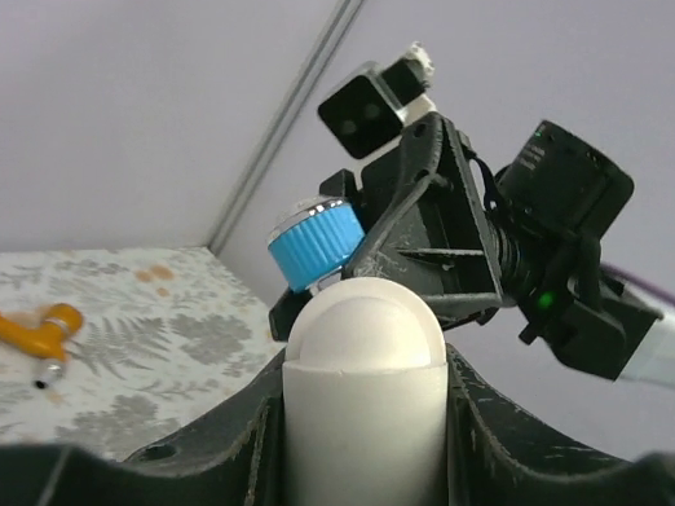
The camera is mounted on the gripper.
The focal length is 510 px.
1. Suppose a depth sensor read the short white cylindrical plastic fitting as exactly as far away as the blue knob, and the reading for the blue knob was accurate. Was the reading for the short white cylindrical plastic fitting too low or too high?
Too high
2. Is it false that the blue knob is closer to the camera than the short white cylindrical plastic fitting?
Yes
